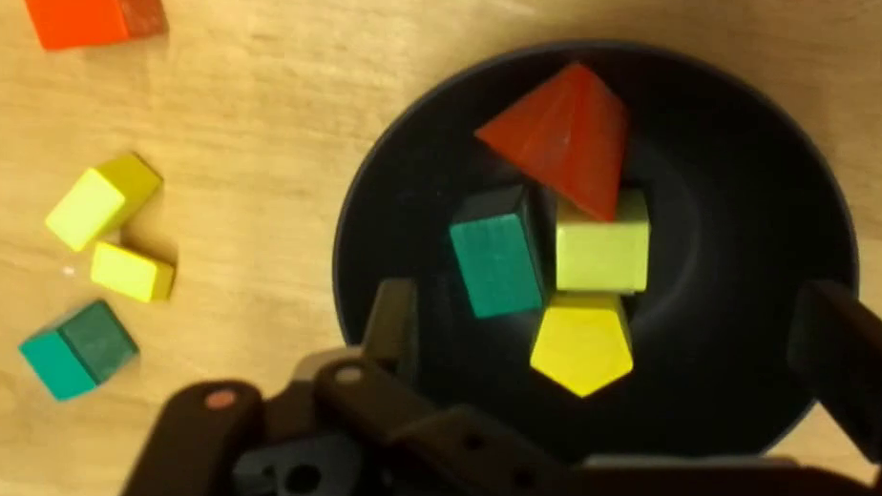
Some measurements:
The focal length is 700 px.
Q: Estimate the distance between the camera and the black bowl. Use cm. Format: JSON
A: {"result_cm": 27}
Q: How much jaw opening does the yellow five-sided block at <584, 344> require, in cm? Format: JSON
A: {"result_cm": 4}
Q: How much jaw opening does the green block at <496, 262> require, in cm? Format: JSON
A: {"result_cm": 3}
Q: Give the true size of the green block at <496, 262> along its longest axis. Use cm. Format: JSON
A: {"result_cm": 5}
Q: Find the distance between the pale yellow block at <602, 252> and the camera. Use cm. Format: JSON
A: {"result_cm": 26}
